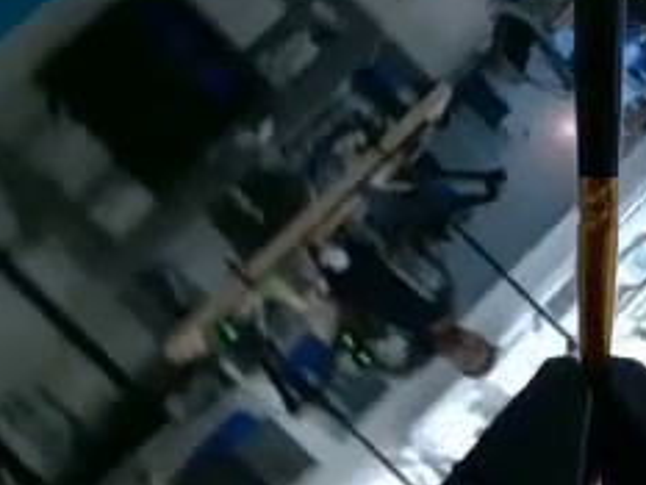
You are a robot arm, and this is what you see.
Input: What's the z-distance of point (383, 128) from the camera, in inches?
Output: about 125.3 inches
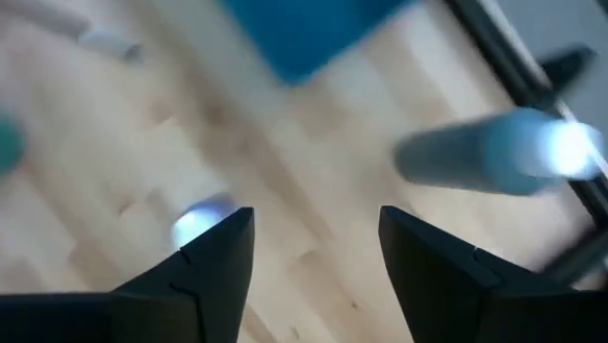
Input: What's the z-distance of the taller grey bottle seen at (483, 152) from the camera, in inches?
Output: about 7.6 inches
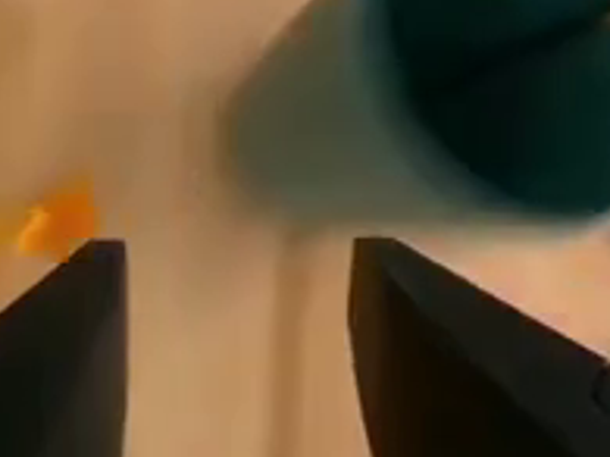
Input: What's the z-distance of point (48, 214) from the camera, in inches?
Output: about 11.9 inches
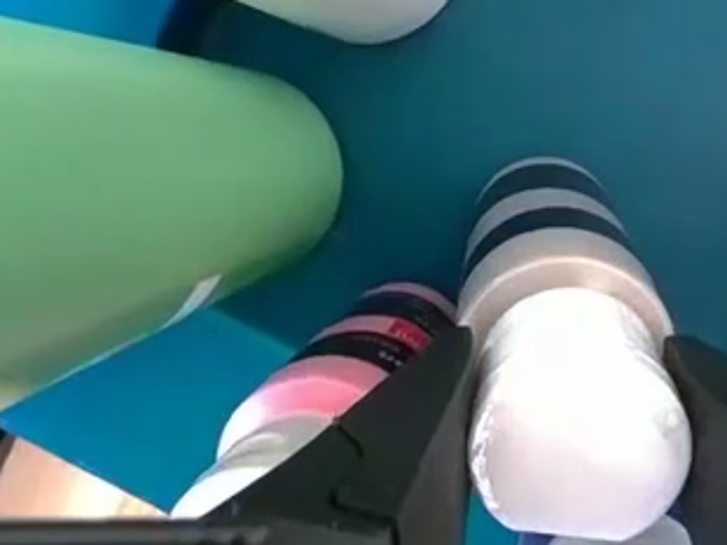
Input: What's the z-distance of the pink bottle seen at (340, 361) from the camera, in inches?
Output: about 5.0 inches
